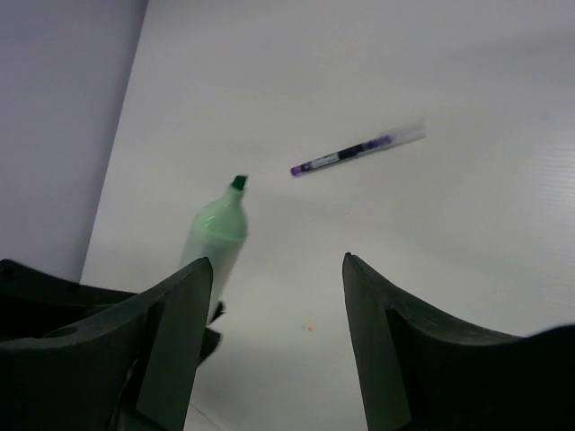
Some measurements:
lateral offset of the marker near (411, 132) from the gripper fingers?
A: right by 11.2 cm B: left by 11.2 cm
A

How far does the TCP still need to travel forward to reach the level of the marker?
A: 10.2 cm B: 17.0 cm
B

